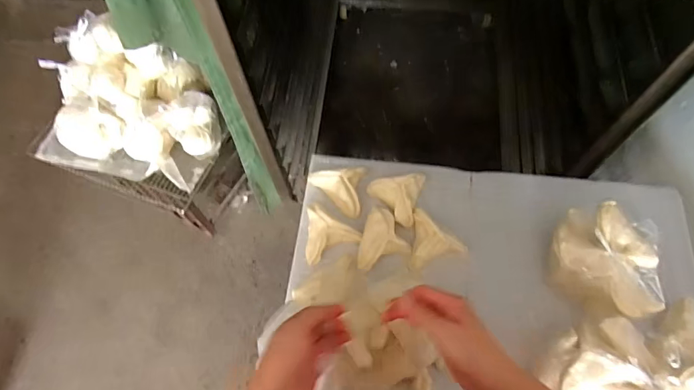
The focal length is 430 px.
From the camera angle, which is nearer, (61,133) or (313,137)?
(61,133)

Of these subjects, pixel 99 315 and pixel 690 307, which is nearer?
pixel 690 307

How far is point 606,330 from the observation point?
60.4cm

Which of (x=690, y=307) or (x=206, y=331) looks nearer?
(x=690, y=307)

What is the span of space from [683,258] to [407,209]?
502mm

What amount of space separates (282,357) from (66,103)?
1.056 metres

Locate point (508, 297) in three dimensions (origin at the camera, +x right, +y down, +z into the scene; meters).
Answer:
(0.295, 0.187, 0.783)

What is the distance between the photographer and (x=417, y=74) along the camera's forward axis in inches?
72.56

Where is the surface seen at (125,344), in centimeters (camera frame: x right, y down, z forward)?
(-68.8, 46.4, 132.9)

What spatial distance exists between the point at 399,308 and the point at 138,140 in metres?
0.919

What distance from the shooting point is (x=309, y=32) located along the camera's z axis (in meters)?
1.278

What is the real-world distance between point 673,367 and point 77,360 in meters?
1.506

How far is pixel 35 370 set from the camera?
4.301 feet

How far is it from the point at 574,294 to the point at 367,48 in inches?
56.93

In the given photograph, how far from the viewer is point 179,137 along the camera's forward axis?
108.8 cm

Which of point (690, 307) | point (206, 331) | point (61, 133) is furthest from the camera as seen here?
point (206, 331)

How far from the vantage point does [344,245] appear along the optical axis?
2.526 feet

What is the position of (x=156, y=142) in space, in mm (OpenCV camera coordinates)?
(-483, -134, 1089)

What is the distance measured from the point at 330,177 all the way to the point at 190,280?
852 millimetres

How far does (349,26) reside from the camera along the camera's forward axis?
1.898 m

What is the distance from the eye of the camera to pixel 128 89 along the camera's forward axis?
1184 mm

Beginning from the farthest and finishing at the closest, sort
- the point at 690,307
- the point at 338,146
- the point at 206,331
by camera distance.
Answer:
the point at 338,146 > the point at 206,331 > the point at 690,307

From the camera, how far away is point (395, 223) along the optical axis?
76.9 centimetres
